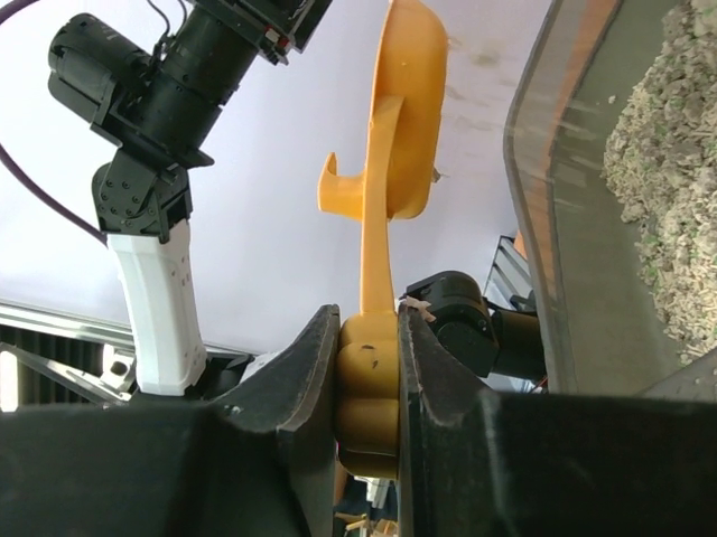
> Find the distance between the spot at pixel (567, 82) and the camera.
about 0.384 m
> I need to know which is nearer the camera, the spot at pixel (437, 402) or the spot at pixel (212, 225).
the spot at pixel (437, 402)
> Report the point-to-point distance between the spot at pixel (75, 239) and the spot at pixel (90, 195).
about 0.089 m
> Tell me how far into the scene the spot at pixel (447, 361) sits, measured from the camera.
about 0.100 m
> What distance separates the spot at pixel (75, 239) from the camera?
about 0.789 m
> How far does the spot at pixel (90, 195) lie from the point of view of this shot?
about 0.752 m
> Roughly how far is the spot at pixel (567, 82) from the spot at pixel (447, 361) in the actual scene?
about 0.365 m
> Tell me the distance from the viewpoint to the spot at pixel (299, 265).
about 0.788 m
